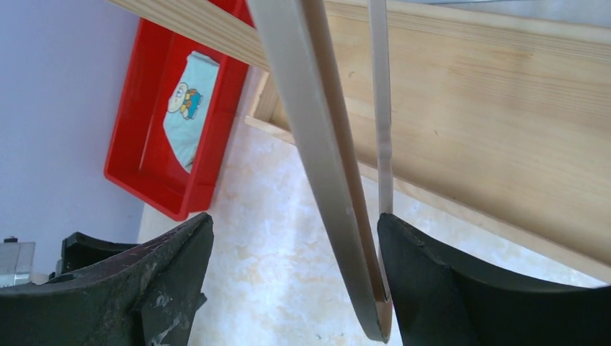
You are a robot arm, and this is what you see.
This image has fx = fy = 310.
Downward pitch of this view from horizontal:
60°
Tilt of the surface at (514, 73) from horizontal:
1°
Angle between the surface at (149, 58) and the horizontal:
84°
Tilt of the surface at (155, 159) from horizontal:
2°
